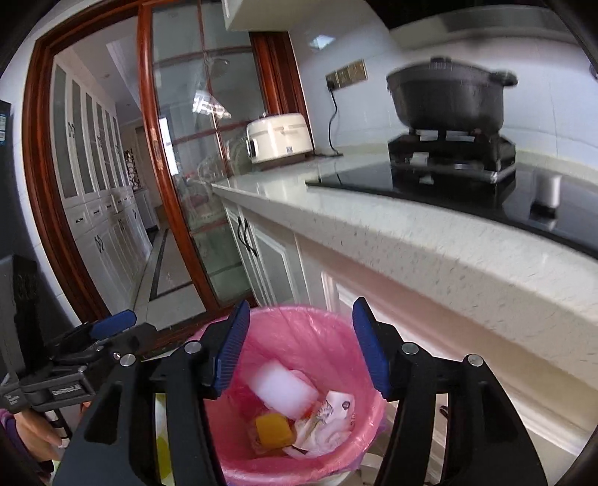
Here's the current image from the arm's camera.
### What depth does the camera see the spot at [163, 390] at? Don't use digits.
six centimetres

### Are the camera and the black hob near [411, 183] separated by more than 20 centimetres? (yes/no)
yes

### How distant is the cream rice cooker near [280, 136] from the black hob near [411, 183]? Don't use digits.
seventy-six centimetres

### Looking at this photo, is the dark lidded pot near [449, 93] or the cream rice cooker near [280, 136] farther from where the picture was taken?
the cream rice cooker

### How far does the camera sit from the spot at [276, 117]? Don't use digits.
eighty-six centimetres

### Kindly provide the distance between the dark lidded pot near [449, 93] and the spot at [276, 117]. Don't use digits.
seventy-eight centimetres

### At what distance from the camera does the spot at [142, 314] appear? Don't use digits.
one hundred fifty-two centimetres

### How much deeper does the spot at [110, 241] sit in the image than the spot at [107, 292]? Don't use digits.
thirty-one centimetres

